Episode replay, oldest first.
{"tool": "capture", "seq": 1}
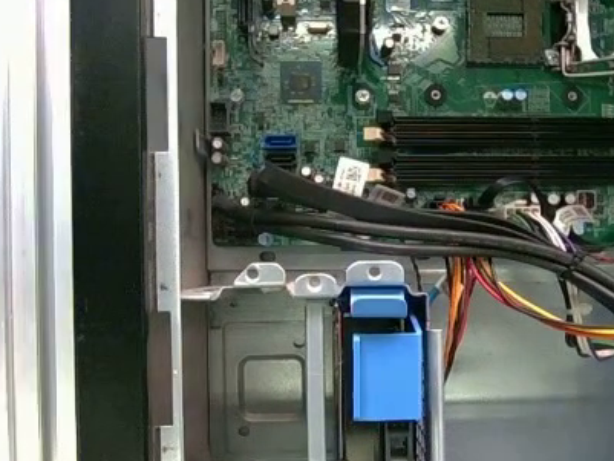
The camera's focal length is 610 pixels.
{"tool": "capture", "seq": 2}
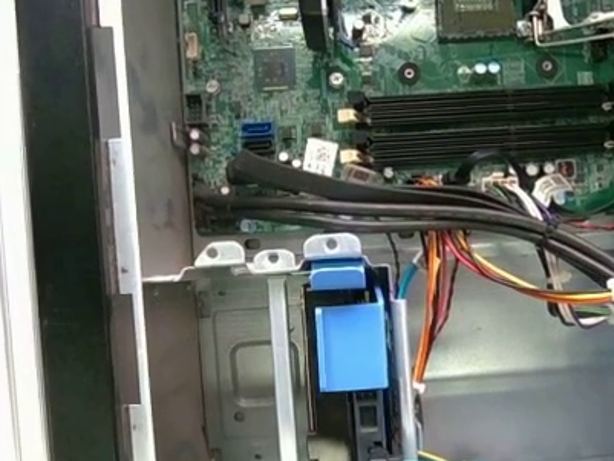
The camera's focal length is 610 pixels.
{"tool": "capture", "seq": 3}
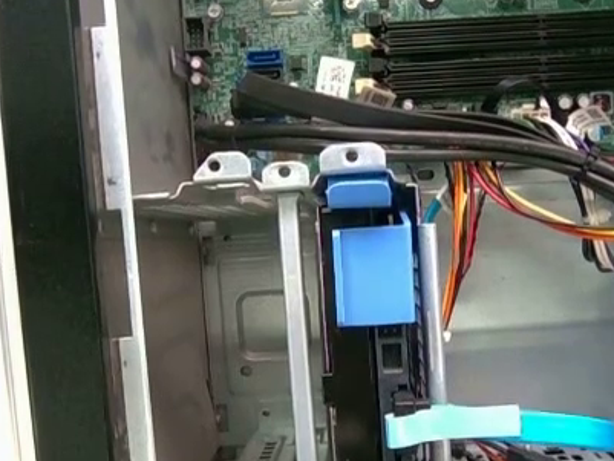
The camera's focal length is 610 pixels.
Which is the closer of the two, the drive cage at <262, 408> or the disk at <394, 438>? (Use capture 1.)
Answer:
The disk is closest.
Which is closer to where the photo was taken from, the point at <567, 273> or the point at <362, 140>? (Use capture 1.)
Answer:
It's the point at <567, 273>.
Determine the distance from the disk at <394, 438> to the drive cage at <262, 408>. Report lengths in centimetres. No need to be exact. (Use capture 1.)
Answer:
Estimated: 16 centimeters.
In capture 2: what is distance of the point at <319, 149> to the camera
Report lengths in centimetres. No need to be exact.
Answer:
Somewhere near 26 centimeters.
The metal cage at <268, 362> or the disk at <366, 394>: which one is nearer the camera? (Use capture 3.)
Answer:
Going with the disk.
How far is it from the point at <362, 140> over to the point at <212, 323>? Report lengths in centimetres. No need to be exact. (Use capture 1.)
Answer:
Looks like 13 centimeters.
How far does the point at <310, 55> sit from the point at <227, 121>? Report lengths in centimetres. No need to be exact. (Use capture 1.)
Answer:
It's about 6 centimeters.
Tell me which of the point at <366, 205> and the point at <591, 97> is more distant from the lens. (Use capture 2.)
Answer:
The point at <591, 97> sits farther back.
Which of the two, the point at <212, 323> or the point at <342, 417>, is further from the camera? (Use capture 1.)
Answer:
The point at <212, 323>, I'd say.
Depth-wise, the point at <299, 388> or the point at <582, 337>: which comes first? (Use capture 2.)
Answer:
The point at <299, 388> sits closer.
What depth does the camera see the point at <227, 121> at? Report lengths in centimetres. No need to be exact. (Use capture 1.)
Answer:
About 32 centimeters from the camera.
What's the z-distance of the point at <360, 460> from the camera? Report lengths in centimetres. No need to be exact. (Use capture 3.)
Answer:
Somewhere near 16 centimeters.
